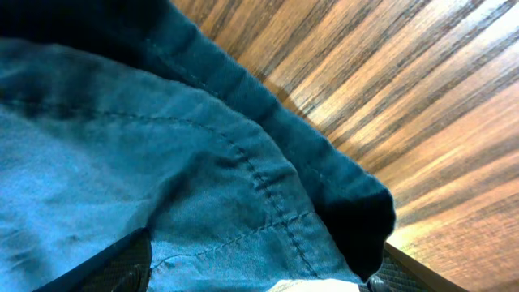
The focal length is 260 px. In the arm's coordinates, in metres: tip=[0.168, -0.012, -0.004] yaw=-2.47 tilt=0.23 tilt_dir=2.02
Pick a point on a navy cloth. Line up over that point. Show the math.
Navy cloth: pixel (152, 141)
Where the gripper would land: (256, 241)
Offset right in the image: about -0.031 m
Offset up in the image: about 0.040 m
Image right, in the arm's axes = (cos(yaw), sin(yaw)) = (cos(-2.47), sin(-2.47)) = (-0.783, -0.622)
Image up, in the arm's axes = (-sin(yaw), cos(yaw)) = (0.622, -0.783)
Move = offset right * image right + offset up * image up = -0.031 * (-0.783, -0.622) + 0.040 * (0.622, -0.783) = (0.049, -0.012) m
Target = tip + move = (0.168, -0.012) + (0.049, -0.012) = (0.217, -0.024) m
Length of the move = sqrt(0.049^2 + (-0.012)^2) = 0.050 m
Lined up already (within 0.02 m)? 0.050 >= 0.02, so no
